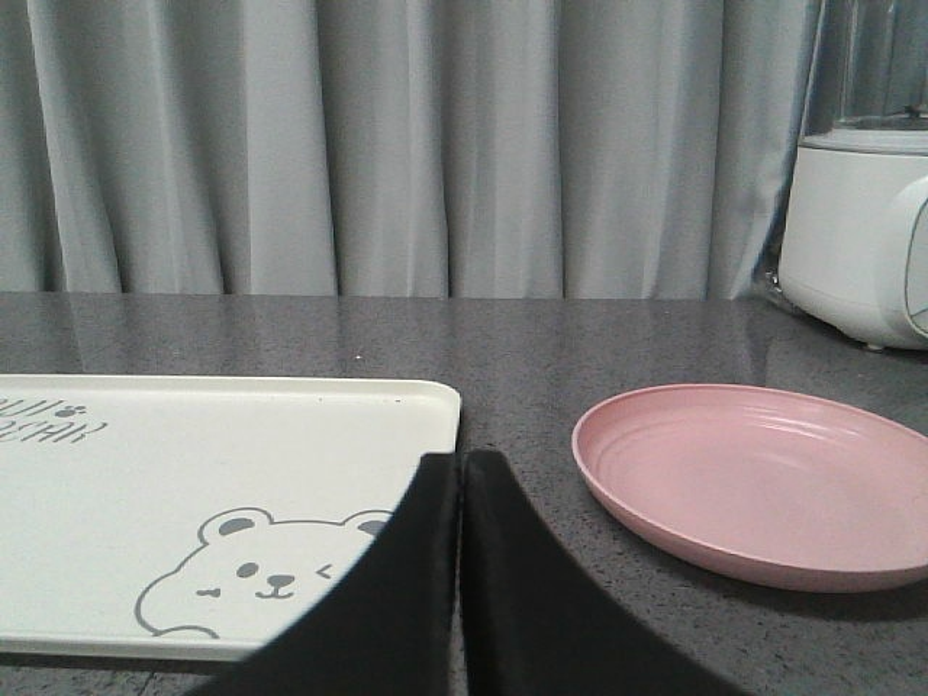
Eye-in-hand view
What's the forward offset of the pink plate from the fingertips along the tool axis? No need to be exact.
Answer:
23 cm.
Give the depth of the tray at (x=181, y=514) relative to the camera. No need to be exact.
Answer:
37 cm.
Could you tell me how far to the left or right the tray at (x=181, y=514) is from the fingers? No need to be exact.
Answer:
Left 14 cm.
For alignment with the tray at (x=181, y=514), how much vertical motion in the tool frame does the gripper need? No need to be exact.
Answer:
Down 15 cm.
